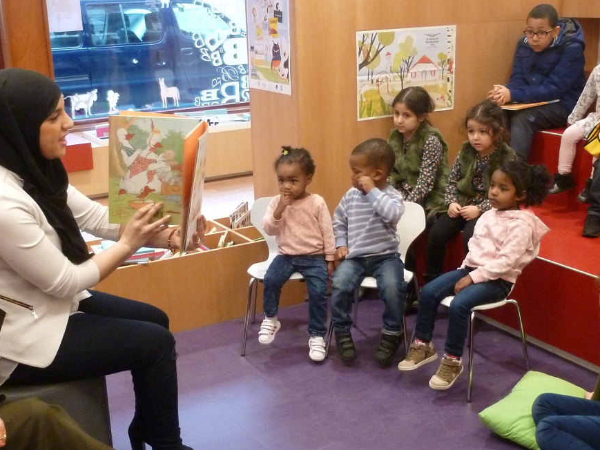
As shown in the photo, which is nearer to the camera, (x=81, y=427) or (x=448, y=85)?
(x=81, y=427)

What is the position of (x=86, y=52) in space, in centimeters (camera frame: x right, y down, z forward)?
(-194, -157, 738)

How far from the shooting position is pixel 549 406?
3.01m

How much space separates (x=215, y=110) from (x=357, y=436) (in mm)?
5340

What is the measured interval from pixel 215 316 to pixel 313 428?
1.25m

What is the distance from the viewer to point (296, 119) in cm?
436

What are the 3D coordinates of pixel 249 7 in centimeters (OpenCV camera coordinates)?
(-29, -123, 462)

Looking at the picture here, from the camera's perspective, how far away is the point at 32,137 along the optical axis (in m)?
2.35

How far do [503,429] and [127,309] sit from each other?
1.50 meters

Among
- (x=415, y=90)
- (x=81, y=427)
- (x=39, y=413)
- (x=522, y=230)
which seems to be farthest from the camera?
(x=415, y=90)

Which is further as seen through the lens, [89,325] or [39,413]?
[89,325]

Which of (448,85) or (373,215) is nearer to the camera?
(373,215)

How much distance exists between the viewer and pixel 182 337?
165 inches

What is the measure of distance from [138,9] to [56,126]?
5.63m

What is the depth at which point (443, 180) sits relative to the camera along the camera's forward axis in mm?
4409

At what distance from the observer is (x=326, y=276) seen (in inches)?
156

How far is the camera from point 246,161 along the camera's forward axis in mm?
7488

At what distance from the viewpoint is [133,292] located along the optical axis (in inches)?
162

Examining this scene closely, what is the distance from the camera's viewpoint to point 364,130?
4.56 meters

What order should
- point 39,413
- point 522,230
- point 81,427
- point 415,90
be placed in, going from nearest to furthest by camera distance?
point 39,413 < point 81,427 < point 522,230 < point 415,90

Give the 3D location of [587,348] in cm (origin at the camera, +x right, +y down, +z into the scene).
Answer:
(131, 56, 373)

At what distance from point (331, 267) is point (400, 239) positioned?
1.24 feet

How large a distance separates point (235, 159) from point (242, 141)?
0.17 metres
